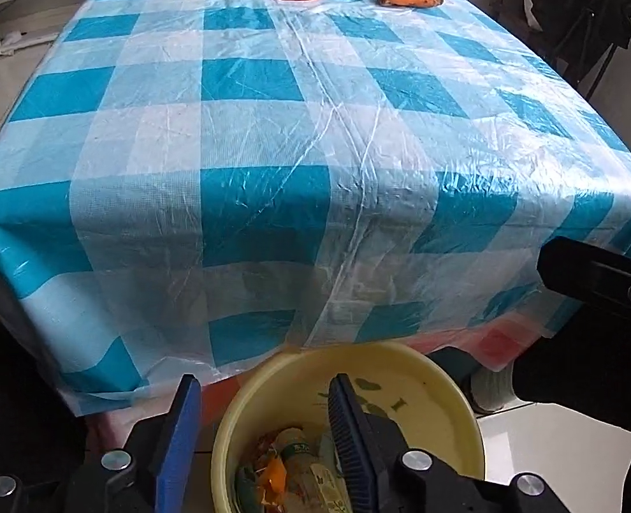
the blue-and-white checked tablecloth at (x=264, y=140) distance from viewpoint = 6.6in
point-to-point distance the blue-and-white checked tablecloth at (x=264, y=140)–the yellow basin at (x=443, y=402) = 10.1in
distant one of the yellow basin at (x=443, y=402), point (x=494, y=254) = the yellow basin at (x=443, y=402)
Euclidean distance point (x=494, y=254) to point (x=211, y=201) = 6.8in
